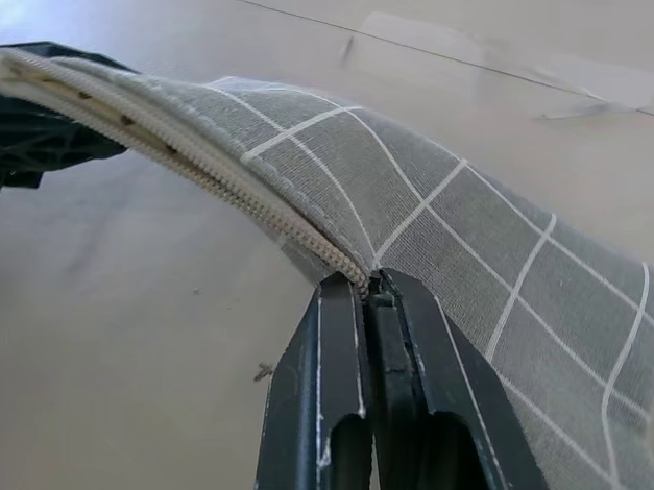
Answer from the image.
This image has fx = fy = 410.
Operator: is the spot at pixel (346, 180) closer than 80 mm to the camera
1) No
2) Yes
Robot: 1) No
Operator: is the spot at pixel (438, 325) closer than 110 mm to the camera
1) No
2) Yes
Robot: 2) Yes
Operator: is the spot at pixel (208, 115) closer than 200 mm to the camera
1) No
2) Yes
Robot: 2) Yes
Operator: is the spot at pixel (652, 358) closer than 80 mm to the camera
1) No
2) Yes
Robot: 1) No
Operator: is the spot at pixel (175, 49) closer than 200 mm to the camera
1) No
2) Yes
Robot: 1) No
